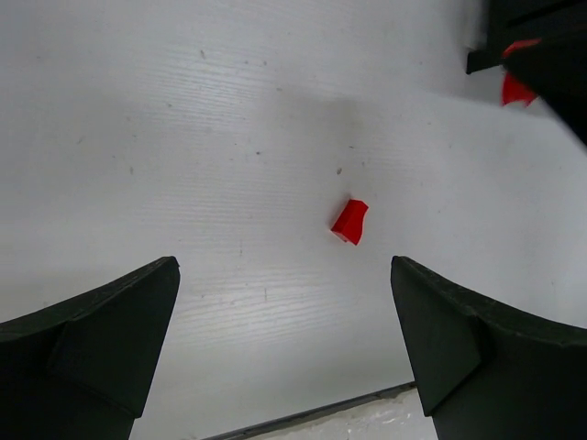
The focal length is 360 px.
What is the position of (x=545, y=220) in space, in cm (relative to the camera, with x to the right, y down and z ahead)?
(30.5, -0.6, 43.5)

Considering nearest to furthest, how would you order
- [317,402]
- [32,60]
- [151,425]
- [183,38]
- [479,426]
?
[479,426] → [32,60] → [183,38] → [151,425] → [317,402]

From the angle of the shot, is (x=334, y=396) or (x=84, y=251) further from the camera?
(x=334, y=396)

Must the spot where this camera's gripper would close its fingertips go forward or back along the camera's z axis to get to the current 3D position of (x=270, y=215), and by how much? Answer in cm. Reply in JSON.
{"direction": "forward", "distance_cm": 11.9}

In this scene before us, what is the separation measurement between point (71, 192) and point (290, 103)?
0.16 meters

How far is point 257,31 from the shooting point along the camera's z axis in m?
0.25

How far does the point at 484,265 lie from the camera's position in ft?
1.29

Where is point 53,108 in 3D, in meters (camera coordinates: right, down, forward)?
(-0.136, -0.066, 0.200)

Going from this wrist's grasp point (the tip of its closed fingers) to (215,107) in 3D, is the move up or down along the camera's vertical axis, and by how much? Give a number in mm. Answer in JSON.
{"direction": "up", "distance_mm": 95}

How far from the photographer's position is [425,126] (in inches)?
12.86

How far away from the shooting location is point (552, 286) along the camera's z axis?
46.3cm

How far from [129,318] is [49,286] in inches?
5.51

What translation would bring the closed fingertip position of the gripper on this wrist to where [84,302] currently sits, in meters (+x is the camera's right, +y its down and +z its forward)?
(-0.050, 0.004, -0.055)

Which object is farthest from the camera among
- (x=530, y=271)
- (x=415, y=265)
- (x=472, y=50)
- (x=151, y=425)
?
(x=530, y=271)

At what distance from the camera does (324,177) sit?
0.29 meters

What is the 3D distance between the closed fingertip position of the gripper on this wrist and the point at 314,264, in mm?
145

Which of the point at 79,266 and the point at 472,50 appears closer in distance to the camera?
the point at 79,266

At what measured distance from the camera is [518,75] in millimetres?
207

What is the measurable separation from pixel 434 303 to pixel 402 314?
1.33 inches

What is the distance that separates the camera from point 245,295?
269mm

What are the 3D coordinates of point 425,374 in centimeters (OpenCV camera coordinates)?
(4.1, 4.7, 11.2)

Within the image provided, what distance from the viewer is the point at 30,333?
0.07m

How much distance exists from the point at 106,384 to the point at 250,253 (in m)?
0.17

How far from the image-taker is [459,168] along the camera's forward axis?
355 mm

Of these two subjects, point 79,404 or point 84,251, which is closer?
point 79,404

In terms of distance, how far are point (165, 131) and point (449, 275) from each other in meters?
0.30

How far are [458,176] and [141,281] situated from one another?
0.33 meters
